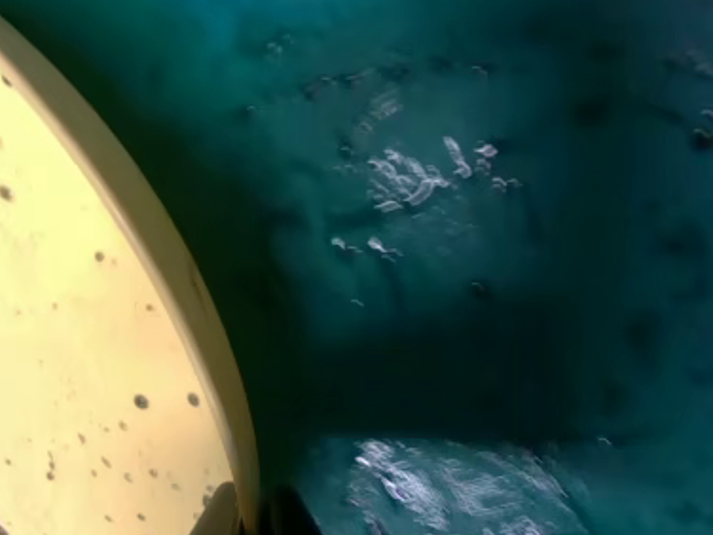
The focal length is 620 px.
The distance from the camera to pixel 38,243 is 9.7cm.
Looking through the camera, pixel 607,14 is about 8.1cm away.
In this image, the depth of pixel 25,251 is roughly 9.8cm.
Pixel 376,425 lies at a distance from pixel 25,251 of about 6.7cm.
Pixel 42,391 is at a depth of 10.6cm.
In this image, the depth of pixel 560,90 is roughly 8.4cm.
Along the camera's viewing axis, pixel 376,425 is 10.4cm out.
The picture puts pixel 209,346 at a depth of 9.7cm.
